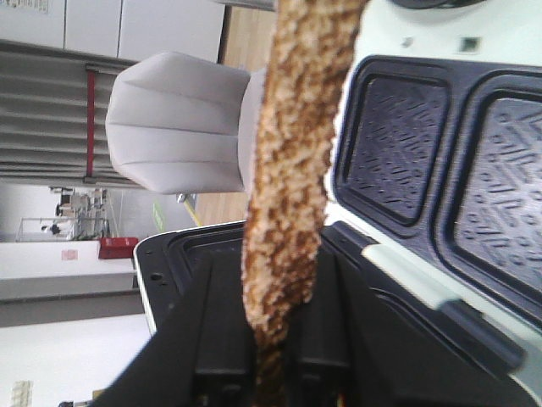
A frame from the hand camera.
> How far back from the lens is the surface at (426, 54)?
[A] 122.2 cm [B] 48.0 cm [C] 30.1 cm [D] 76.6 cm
C
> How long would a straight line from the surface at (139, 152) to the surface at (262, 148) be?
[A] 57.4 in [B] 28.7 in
A
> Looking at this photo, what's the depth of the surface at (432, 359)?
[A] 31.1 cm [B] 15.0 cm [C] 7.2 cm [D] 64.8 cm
C
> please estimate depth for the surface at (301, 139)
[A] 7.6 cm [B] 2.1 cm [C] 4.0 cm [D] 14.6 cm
A
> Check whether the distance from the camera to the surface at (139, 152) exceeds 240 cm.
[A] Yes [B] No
B
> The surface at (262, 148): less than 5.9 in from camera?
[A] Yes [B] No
A
